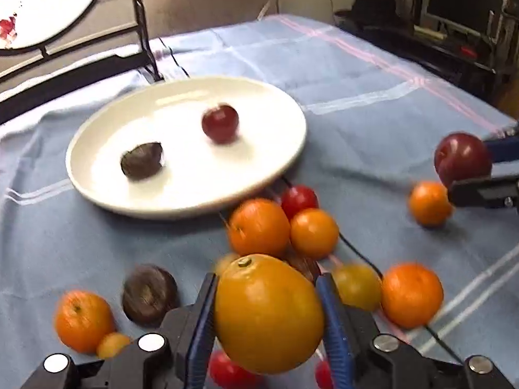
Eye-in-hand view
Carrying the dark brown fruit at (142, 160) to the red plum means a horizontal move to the right in the frame.
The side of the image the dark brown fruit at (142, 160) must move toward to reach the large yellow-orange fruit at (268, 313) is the right.
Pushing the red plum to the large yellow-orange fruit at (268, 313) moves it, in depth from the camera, closer
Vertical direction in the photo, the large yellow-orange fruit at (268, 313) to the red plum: up.
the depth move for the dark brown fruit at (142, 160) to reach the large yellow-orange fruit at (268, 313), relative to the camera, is closer
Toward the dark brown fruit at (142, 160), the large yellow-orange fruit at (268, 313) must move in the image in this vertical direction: up.
